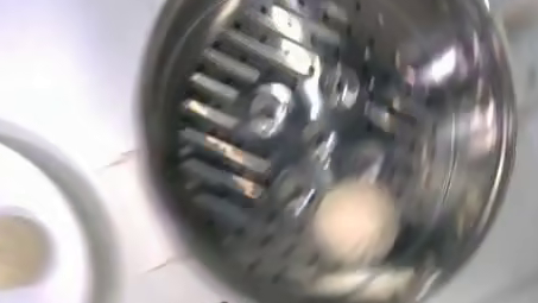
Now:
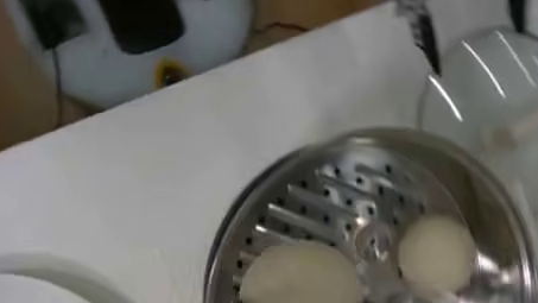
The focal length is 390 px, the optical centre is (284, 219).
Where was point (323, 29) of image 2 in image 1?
out of view
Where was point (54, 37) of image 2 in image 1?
out of view
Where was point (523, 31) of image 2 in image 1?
out of view
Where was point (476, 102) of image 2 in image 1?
out of view
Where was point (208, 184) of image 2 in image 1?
hidden
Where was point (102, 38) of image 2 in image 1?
out of view
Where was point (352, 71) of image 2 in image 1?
out of view
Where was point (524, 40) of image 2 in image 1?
out of view
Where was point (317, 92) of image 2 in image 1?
out of view
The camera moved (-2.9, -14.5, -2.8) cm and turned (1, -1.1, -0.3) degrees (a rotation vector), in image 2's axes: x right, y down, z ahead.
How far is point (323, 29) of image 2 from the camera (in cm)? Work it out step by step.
Same point in image 1: out of view, so can't triangulate
Depth by eye ≈ 52.7 cm
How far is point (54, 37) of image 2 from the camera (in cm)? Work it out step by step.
Same point in image 1: out of view, so can't triangulate
Depth by eye ≈ 90.8 cm
